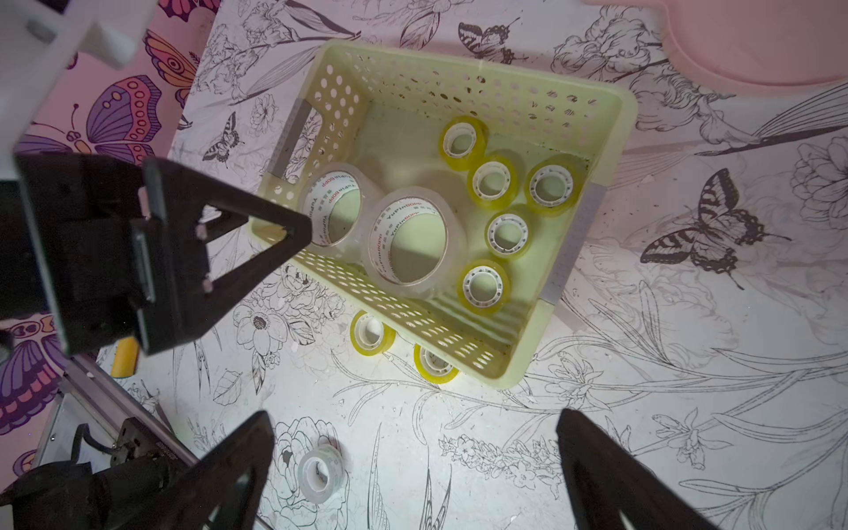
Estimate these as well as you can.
Input: Is the breadth of the yellow roll @ (x=463, y=126) smaller than 0.8 inches? Return a boolean.
Output: false
Input: I need to know which is nearer the camera, the yellow roll @ (x=463, y=126) or the large tape roll @ (x=328, y=205).
Output: the yellow roll
Input: What depth would a depth sensor at the camera report for the pink scoop in inches?
Output: 9.6 inches
